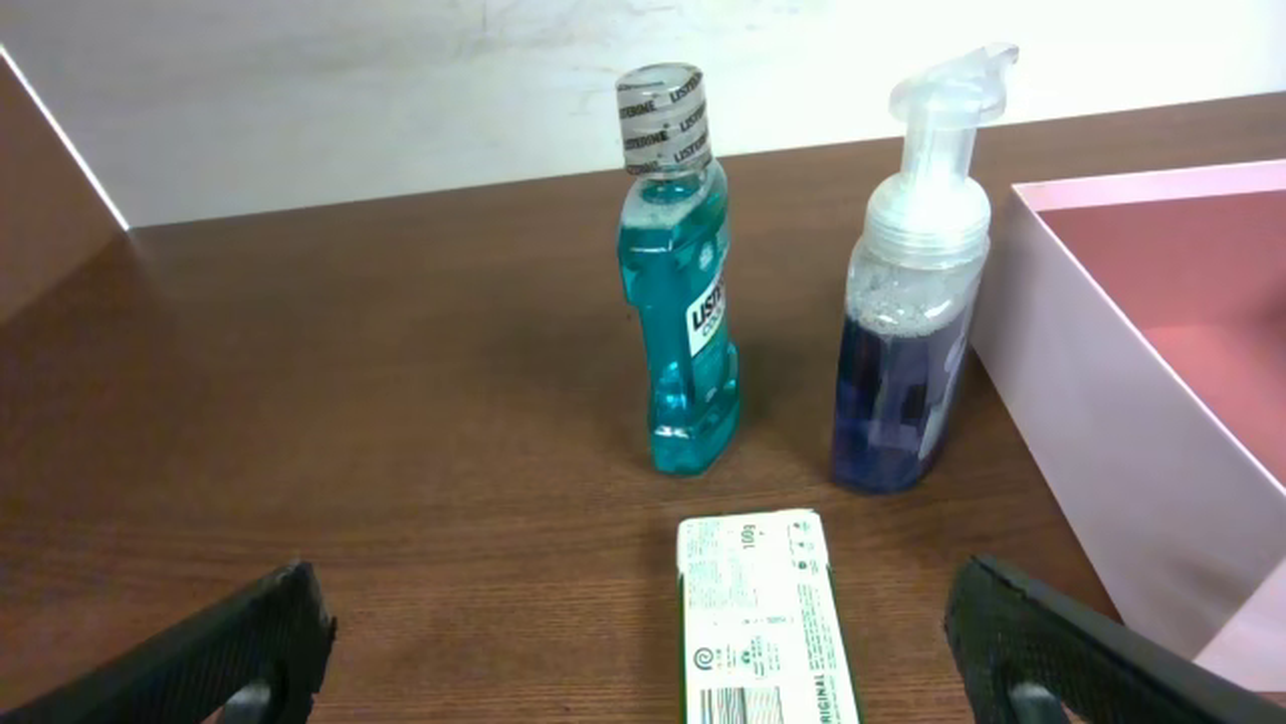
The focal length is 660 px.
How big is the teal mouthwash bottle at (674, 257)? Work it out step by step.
True size ≈ 17.6 cm
Edges: (663, 64), (687, 474)
Size in pixels = √((687 − 663)² + (474 − 64)²) = 411 px
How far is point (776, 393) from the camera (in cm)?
35.0
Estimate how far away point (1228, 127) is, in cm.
51.0
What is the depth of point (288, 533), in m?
0.316
